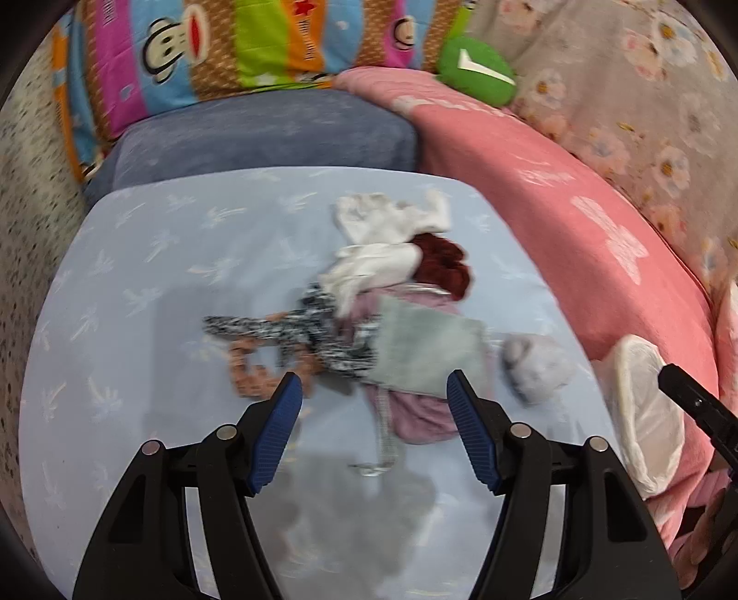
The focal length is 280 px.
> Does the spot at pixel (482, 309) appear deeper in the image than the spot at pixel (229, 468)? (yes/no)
yes
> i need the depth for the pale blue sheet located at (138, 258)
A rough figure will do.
It's roughly 23 cm from the lens.
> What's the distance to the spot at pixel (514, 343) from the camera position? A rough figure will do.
It's about 23 cm away.
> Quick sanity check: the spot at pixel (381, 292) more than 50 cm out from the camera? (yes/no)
no
